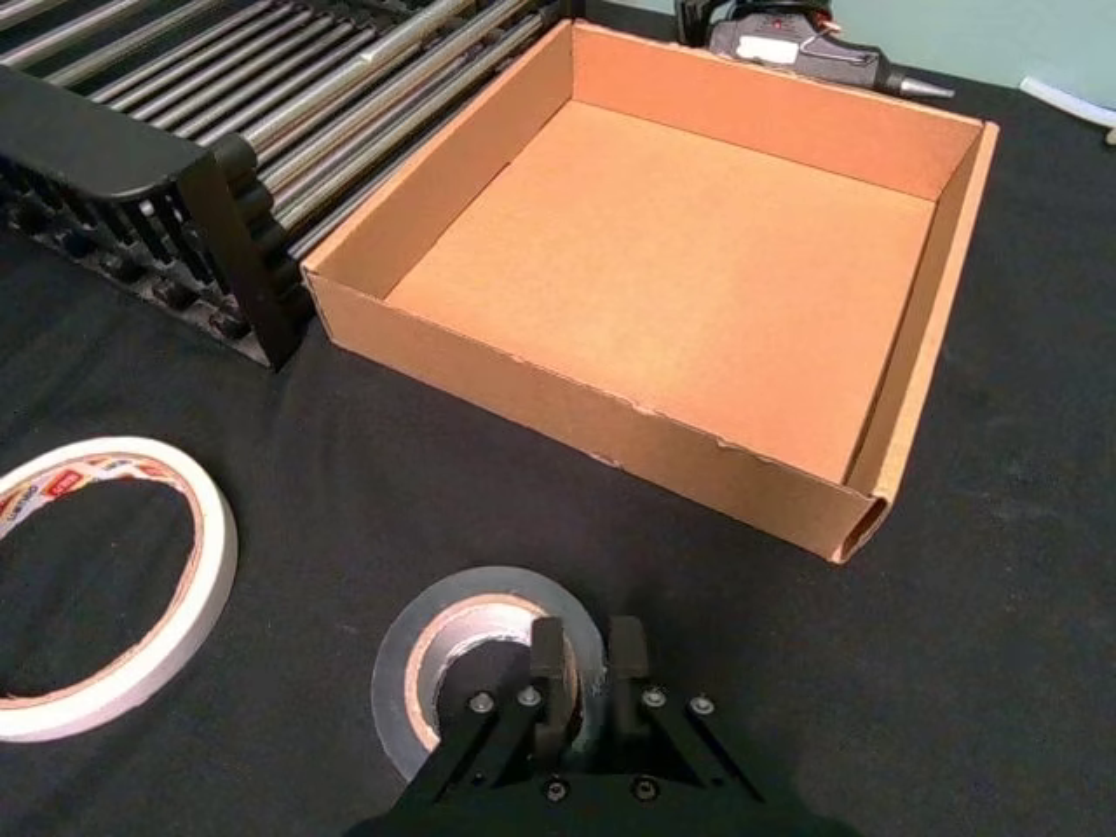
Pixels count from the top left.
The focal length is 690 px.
[request] Quick check: the brown box seen at <576, 429> wider than 10 centimetres?
[reply] yep
[request] i need the depth for the brown box seen at <576, 429>
In centimeters, please.
[reply] 22.8
[request] camera to the black box seen at <105, 157> distance pls
In centimeters, please.
[reply] 19.2
